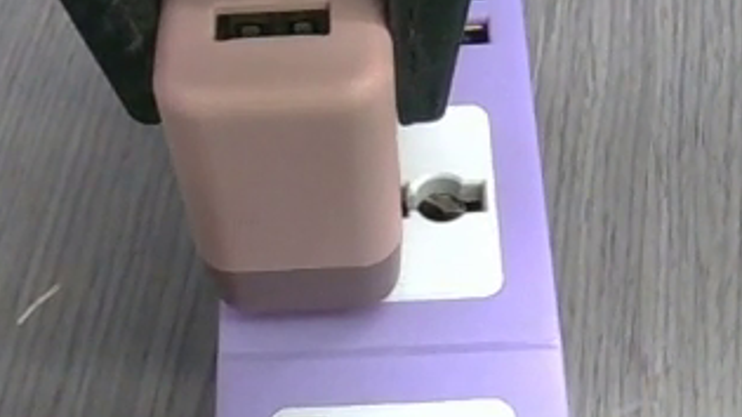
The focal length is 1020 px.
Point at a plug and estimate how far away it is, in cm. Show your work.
Pixel: (276, 57)
Opposite edges: (156, 90), (391, 75)
Apparent size = √((391 − 156)² + (90 − 75)²) = 235 px
Actual size ≈ 2.4 cm
Depth = focal length × actual size / apparent size = 1020 × 2.4 / 235 = 10.4 cm
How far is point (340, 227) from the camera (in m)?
0.12
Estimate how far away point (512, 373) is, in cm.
13.8
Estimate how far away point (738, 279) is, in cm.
17.8
